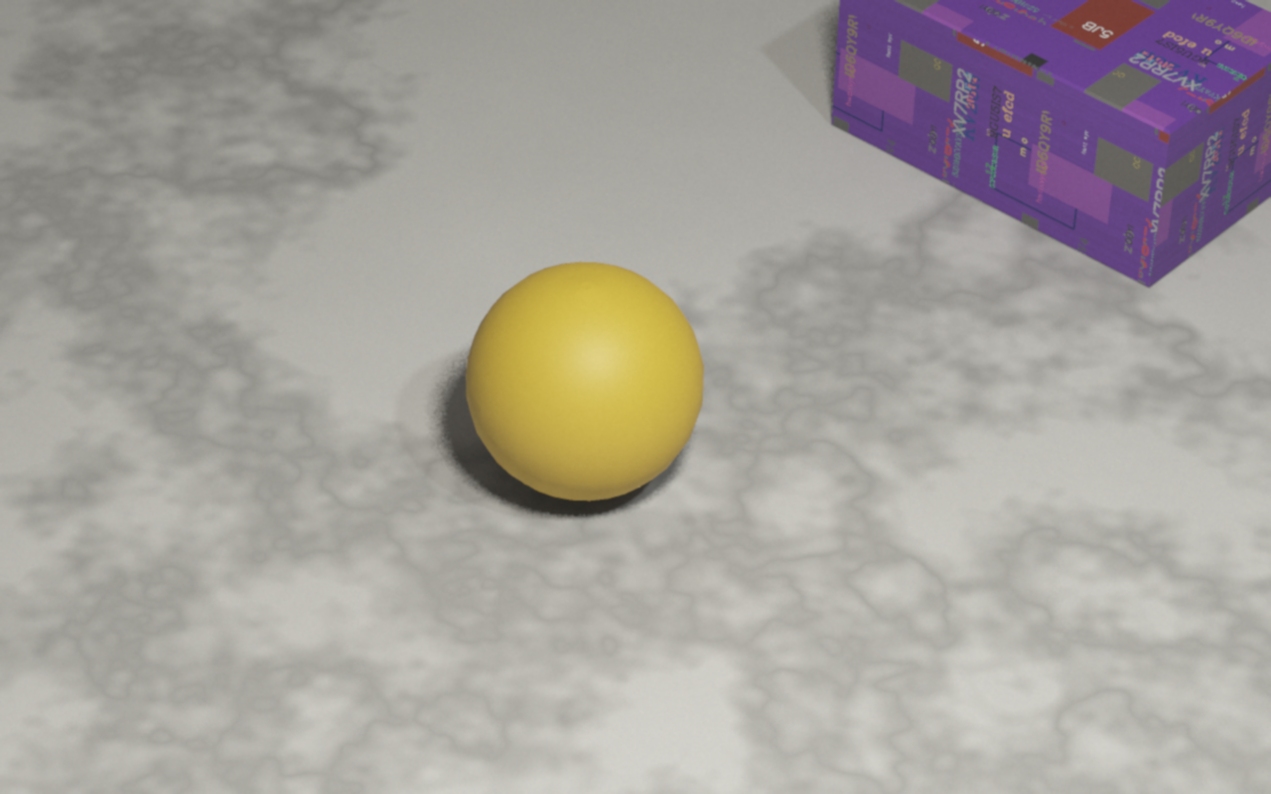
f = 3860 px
Prompt: For this image, determine the depth of point (425, 760). Say it as you would aloud.
Response: Forty inches

Prompt: For this image, determine the depth of the ball at (585, 380). Say it as you would aloud.
Response: Forty-one inches

Prompt: For this image, determine the depth of point (308, 671). Say it as you would aloud.
Response: Forty-one inches

Prompt: For this image, determine the depth of point (878, 101). Say it as you would aloud.
Response: Forty-eight inches

Prompt: For this image, determine the depth of point (476, 185). Say it as you would aloud.
Response: Forty-seven inches

